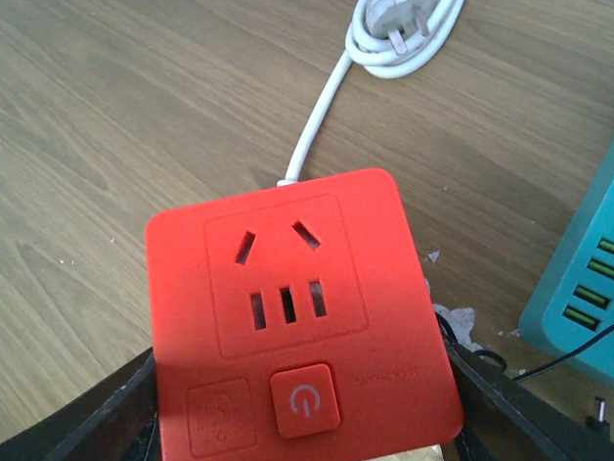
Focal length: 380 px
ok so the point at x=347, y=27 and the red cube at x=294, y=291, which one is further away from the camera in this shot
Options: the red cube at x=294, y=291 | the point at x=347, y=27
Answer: the point at x=347, y=27
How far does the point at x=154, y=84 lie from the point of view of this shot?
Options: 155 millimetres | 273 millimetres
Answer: 273 millimetres
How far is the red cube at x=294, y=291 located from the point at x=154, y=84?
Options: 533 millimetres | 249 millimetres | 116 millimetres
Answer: 249 millimetres
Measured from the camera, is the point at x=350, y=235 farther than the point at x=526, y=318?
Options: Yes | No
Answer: No
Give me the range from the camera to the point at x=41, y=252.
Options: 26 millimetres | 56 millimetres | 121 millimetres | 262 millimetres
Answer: 262 millimetres
